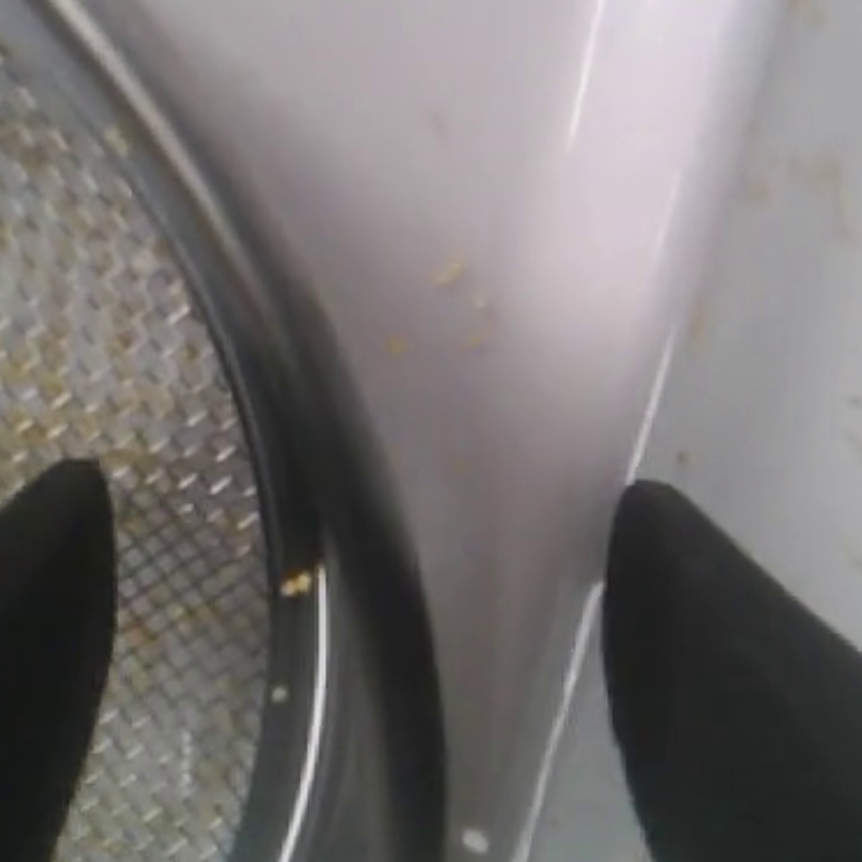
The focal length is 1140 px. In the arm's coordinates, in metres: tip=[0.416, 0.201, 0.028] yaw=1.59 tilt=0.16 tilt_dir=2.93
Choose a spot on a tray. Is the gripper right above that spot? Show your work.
Tray: pixel (562, 149)
Going straight down, the gripper lands at: (364, 573)
Offset right in the picture ≈ 0.022 m
Offset up in the picture ≈ 0.048 m
Picture right, in the arm's axes = (cos(yaw), sin(yaw)) = (cos(1.59), sin(1.59)) = (-0.019, 1.000)
Picture up, in the arm's axes = (-sin(yaw), cos(yaw)) = (-1.000, -0.019)
Move = offset right × picture right + offset up × picture up = 0.022 × (-0.019, 1.000) + 0.048 × (-1.000, -0.019) = (-0.048, 0.021) m
Target = tip + move = (0.416, 0.201) + (-0.048, 0.021) = (0.368, 0.222) m
Distance to move = √((-0.048)² + 0.021²) = 0.052 m
Lined up (within 0.02 m)? 0.052 ≥ 0.02, so no
